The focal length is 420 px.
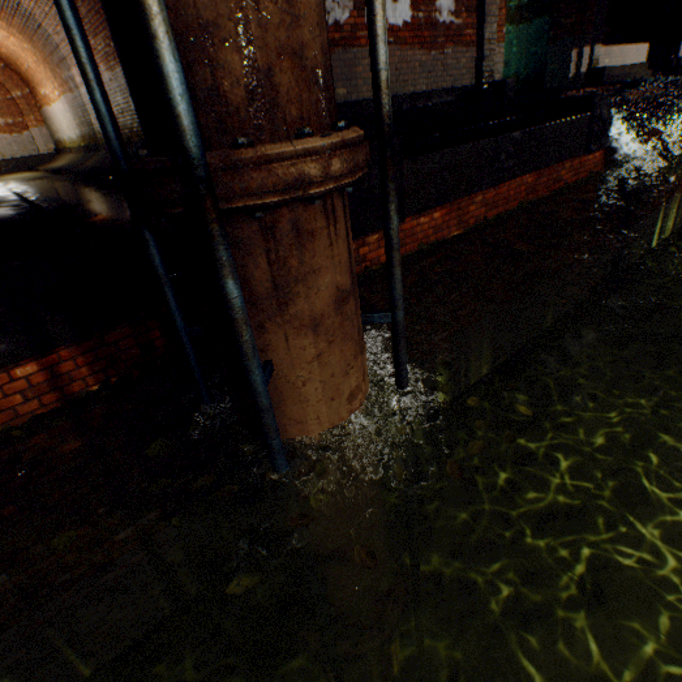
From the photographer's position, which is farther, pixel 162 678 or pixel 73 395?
pixel 162 678

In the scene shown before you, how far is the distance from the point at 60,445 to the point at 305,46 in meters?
3.58

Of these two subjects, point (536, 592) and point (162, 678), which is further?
point (536, 592)

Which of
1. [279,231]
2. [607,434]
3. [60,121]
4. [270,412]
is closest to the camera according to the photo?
[279,231]

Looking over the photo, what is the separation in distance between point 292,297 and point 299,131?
81 cm

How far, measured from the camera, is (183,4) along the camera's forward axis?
165 cm

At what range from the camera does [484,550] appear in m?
5.86

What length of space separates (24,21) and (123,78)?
5.91 meters

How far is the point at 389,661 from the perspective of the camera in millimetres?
4535

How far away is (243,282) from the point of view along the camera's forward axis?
2209 millimetres

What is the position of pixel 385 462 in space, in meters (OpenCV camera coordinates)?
(0.70, 1.91, 6.52)

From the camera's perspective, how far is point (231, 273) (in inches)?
74.4

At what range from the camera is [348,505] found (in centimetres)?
316

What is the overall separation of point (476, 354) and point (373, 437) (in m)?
5.58

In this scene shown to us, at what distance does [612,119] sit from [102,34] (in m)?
11.4

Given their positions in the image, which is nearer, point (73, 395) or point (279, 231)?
point (279, 231)

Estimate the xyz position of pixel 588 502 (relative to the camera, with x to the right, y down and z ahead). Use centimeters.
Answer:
(390, 255, 646)

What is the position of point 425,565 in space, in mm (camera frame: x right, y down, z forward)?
(1175, 3110, 5717)

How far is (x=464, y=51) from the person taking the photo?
8286 millimetres

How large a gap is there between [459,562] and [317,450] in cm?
433

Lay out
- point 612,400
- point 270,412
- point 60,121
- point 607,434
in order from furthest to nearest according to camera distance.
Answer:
point 60,121 → point 612,400 → point 607,434 → point 270,412

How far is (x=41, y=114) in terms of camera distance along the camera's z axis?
19754 mm

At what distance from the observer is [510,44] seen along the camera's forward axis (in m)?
12.4
